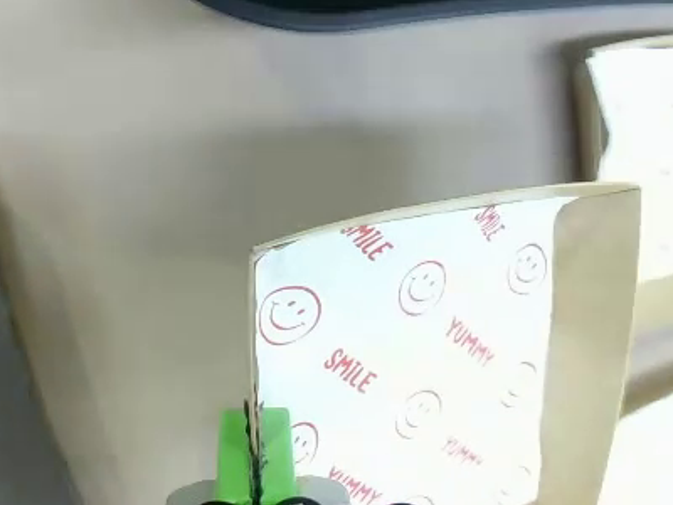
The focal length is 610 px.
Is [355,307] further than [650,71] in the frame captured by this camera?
No

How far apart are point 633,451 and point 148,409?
29.8 cm

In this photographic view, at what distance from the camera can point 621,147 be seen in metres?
0.31

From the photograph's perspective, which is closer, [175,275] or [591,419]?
[591,419]

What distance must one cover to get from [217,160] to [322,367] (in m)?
0.14

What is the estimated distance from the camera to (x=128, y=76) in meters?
0.26

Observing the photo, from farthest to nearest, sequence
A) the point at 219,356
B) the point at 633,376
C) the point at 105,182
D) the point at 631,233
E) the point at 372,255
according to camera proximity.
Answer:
the point at 633,376
the point at 219,356
the point at 105,182
the point at 631,233
the point at 372,255

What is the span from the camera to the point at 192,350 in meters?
0.29

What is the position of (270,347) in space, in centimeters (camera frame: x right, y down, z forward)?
(-1.7, 2.5, 15.6)

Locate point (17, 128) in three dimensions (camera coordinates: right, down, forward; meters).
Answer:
(-0.146, -0.058, 0.250)

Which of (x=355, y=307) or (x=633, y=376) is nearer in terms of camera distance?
(x=355, y=307)

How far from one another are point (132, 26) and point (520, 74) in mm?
188

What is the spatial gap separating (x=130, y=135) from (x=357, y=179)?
0.353ft

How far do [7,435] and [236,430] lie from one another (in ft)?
0.71

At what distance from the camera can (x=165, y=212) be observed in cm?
27.3

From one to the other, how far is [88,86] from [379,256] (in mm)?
170

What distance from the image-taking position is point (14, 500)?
11.43 inches

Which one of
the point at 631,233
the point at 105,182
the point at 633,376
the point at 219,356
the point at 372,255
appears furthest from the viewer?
the point at 633,376

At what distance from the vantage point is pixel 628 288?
0.617 ft

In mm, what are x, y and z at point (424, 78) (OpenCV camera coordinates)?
(43, -82, 280)

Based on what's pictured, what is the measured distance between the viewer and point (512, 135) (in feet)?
0.97

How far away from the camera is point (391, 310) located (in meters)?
0.17

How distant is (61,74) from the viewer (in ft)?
0.81
